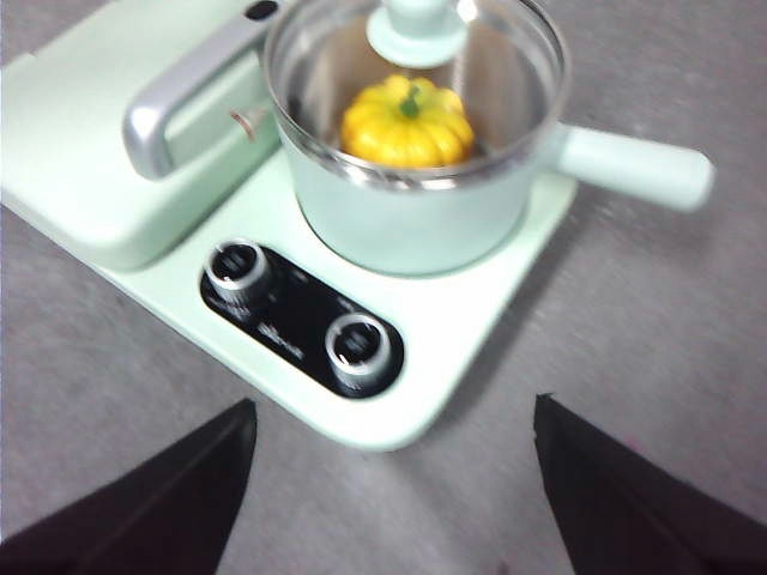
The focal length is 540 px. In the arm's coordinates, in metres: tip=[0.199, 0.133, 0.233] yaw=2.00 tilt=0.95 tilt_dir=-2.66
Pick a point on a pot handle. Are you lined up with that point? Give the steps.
Pot handle: pixel (672, 176)
Spot straight below the gripper: (412, 547)
Error right in the image ≈ 0.137 m
Error up in the image ≈ 0.160 m
Image right, in the arm's axes = (cos(yaw), sin(yaw)) = (cos(2.00), sin(2.00)) = (-0.416, 0.909)
Image up, in the arm's axes = (-sin(yaw), cos(yaw)) = (-0.909, -0.416)
Move = error right × image right + error up × image up = 0.137 × (-0.416, 0.909) + 0.160 × (-0.909, -0.416) = (-0.202, 0.058) m
Target = tip + move = (0.199, 0.133) + (-0.202, 0.058) = (-0.003, 0.191) m
Distance to move = √((-0.202)² + 0.058²) = 0.210 m
Lined up (within 0.02 m)? 0.210 ≥ 0.02, so no
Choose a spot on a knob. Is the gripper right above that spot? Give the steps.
Knob: pixel (237, 270)
Spot straight below the gripper: (412, 547)
Error right in the image ≈ -0.095 m
Error up in the image ≈ 0.128 m
Image right, in the arm's axes = (cos(yaw), sin(yaw)) = (cos(2.00), sin(2.00)) = (-0.416, 0.909)
Image up, in the arm's axes = (-sin(yaw), cos(yaw)) = (-0.909, -0.416)
Move = error right × image right + error up × image up = -0.095 × (-0.416, 0.909) + 0.128 × (-0.909, -0.416) = (-0.077, -0.140) m
Target = tip + move = (0.199, 0.133) + (-0.077, -0.140) = (0.122, -0.007) m
Distance to move = √((-0.077)² + (-0.140)²) = 0.160 m
Lined up (within 0.02 m)? 0.160 ≥ 0.02, so no
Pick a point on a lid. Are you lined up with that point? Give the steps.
Lid: pixel (501, 47)
Spot straight below the gripper: (412, 547)
Error right in the image ≈ 0.054 m
Error up in the image ≈ 0.238 m
Image right, in the arm's axes = (cos(yaw), sin(yaw)) = (cos(2.00), sin(2.00)) = (-0.416, 0.909)
Image up, in the arm's axes = (-sin(yaw), cos(yaw)) = (-0.909, -0.416)
Move = error right × image right + error up × image up = 0.054 × (-0.416, 0.909) + 0.238 × (-0.909, -0.416) = (-0.239, -0.050) m
Target = tip + move = (0.199, 0.133) + (-0.239, -0.050) = (-0.040, 0.083) m
Distance to move = √((-0.239)² + (-0.050)²) = 0.244 m
Lined up (within 0.02 m)? 0.244 ≥ 0.02, so no
